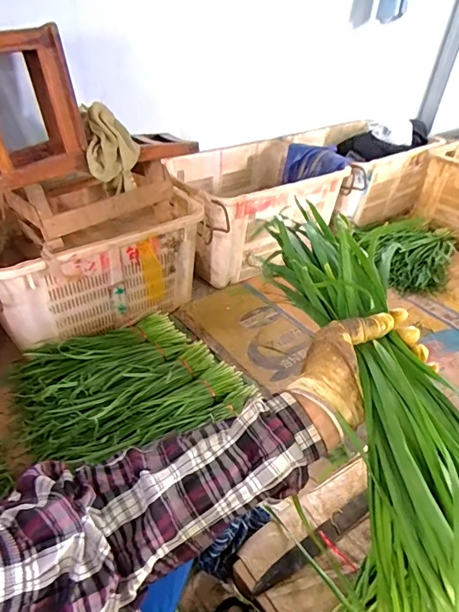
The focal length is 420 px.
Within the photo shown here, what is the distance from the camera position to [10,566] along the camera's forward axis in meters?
0.232

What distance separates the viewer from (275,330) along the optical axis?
1.412 m

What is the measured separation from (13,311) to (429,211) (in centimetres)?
166.7

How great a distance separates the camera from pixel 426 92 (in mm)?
2310

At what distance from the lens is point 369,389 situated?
335mm

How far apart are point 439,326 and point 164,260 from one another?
3.164 feet

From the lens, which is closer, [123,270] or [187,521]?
[187,521]

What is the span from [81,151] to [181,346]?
56.9cm

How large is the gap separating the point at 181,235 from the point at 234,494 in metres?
1.057

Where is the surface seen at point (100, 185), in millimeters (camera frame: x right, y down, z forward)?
(-430, -387, 1446)

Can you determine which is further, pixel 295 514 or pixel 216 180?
pixel 216 180

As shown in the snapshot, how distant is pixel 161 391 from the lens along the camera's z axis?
106.1 centimetres

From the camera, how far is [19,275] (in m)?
0.987

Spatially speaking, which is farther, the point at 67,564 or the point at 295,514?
the point at 295,514

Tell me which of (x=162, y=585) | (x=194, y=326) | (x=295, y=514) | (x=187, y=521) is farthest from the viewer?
(x=194, y=326)

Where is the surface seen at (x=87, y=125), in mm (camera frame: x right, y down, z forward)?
(-364, -448, 1127)

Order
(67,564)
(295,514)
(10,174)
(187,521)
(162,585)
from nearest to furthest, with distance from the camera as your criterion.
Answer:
(67,564), (187,521), (162,585), (295,514), (10,174)

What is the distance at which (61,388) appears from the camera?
102.3 cm

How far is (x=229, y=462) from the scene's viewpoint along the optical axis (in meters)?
0.307

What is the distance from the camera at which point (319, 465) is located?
987 mm

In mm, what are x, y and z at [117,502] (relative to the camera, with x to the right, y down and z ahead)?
(-85, 149, 296)

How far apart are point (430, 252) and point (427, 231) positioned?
0.271 m

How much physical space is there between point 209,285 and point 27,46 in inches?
35.49
